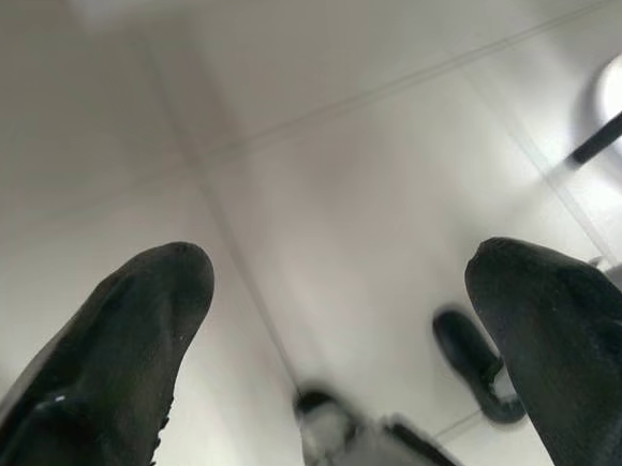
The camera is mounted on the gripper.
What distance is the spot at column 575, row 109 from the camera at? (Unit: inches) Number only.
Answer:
33.8
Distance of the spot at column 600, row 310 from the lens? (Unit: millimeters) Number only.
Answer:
64
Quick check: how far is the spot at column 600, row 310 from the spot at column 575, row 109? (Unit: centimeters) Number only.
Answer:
96.0
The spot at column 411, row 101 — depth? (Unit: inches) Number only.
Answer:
33.6
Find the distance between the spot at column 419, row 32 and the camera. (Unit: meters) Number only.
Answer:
0.903
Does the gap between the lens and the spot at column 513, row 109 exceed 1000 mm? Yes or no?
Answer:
no
